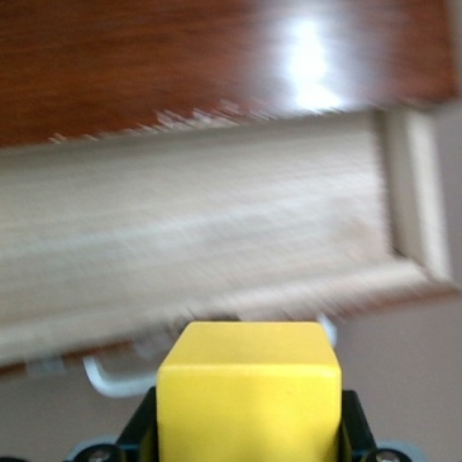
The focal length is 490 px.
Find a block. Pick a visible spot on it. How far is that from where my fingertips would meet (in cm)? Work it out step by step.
Where the fingertips would meet: pixel (257, 415), depth ≈ 16.4 cm
Block: pixel (248, 390), depth ≈ 13.2 cm
Ahead = object depth - fingertip depth = 13.2 - 16.4 = -3.2 cm
Right of the fingertips ≈ 0.0 cm
Down from the fingertips ≈ -1.8 cm
Total distance = sqrt(ahead^2 + right^2 + down^2) = sqrt((-3.2)^2 + 0.0^2 + (-1.8)^2) = 3.7 cm
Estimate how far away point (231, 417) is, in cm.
13.3
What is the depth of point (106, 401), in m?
0.463
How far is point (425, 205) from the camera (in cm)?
33.3
